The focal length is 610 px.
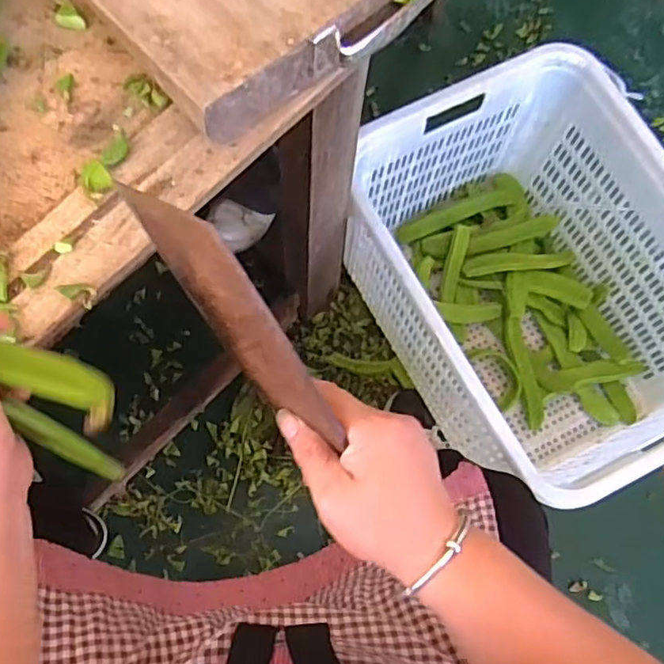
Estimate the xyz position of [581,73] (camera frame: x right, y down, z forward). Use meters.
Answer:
(0.371, -0.377, 1.049)

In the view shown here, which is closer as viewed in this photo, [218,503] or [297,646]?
[297,646]

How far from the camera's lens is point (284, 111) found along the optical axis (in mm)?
493

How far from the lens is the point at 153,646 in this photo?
0.472 meters

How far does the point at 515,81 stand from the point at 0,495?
987 mm

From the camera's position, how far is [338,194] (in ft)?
2.838

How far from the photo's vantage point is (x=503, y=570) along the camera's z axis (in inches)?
12.97

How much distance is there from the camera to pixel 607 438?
111.5 centimetres

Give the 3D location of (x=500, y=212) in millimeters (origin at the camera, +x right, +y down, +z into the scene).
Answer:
(306, -208, 1223)

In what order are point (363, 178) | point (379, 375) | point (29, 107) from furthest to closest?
point (379, 375) → point (363, 178) → point (29, 107)

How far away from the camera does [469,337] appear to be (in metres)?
1.182

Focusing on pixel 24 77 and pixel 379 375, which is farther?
pixel 379 375

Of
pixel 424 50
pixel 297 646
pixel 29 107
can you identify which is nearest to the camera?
pixel 297 646

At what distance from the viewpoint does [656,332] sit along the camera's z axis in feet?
3.598

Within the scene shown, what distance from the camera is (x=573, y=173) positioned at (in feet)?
3.750

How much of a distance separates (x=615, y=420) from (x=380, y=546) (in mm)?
952

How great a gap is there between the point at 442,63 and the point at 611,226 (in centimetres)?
58.2

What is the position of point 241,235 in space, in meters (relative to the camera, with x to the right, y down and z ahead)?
(-0.163, -0.159, 1.108)

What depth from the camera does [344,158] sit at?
0.810 meters

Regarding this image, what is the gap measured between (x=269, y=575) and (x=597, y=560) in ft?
2.221

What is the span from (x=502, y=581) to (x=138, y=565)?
2.692 ft

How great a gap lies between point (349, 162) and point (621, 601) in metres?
0.853

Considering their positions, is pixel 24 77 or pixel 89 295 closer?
pixel 89 295
